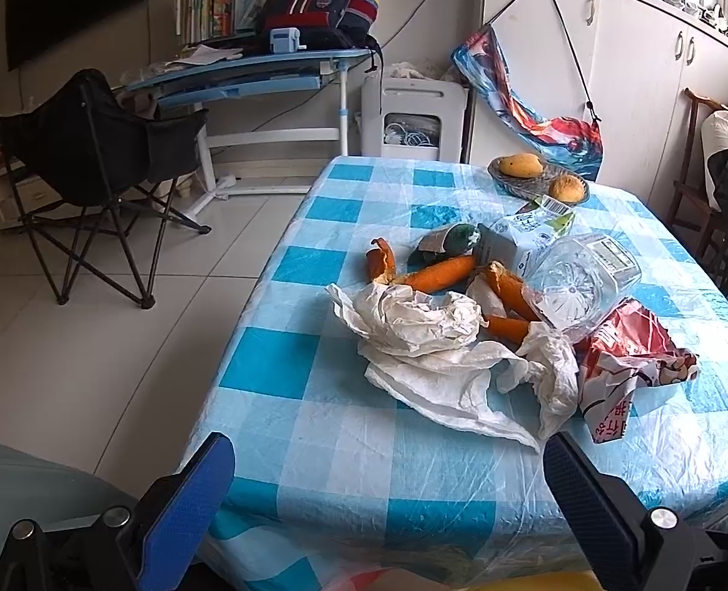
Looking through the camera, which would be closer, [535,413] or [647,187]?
[535,413]

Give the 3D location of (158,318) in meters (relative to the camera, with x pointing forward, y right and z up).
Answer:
(0.938, -0.557, -0.052)

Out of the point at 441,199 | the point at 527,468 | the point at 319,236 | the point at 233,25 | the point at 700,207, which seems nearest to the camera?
the point at 527,468

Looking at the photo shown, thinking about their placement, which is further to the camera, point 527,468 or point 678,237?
point 678,237

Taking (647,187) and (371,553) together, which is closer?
(371,553)

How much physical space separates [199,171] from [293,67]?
0.70 metres

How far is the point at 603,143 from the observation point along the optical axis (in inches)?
44.81

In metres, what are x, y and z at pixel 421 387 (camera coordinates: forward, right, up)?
(0.213, 0.033, -0.052)

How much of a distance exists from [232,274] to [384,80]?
79.1 cm

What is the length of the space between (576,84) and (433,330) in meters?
1.31

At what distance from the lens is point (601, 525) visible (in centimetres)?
6.2

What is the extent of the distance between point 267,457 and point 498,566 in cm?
16.6

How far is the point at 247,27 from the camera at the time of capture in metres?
1.15

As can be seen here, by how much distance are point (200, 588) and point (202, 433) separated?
0.16 metres

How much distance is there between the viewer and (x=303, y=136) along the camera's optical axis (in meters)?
1.34

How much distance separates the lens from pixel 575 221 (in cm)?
41.6

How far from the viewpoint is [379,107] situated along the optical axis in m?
1.20

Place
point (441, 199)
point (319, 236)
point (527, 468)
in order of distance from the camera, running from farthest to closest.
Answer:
point (441, 199) → point (319, 236) → point (527, 468)

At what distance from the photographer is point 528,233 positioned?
30.6cm

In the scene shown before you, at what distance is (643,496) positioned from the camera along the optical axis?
0.497 feet

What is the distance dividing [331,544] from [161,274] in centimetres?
112.1

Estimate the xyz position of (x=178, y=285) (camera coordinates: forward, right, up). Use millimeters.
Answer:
(1053, -551, 38)

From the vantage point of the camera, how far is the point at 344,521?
0.17 meters
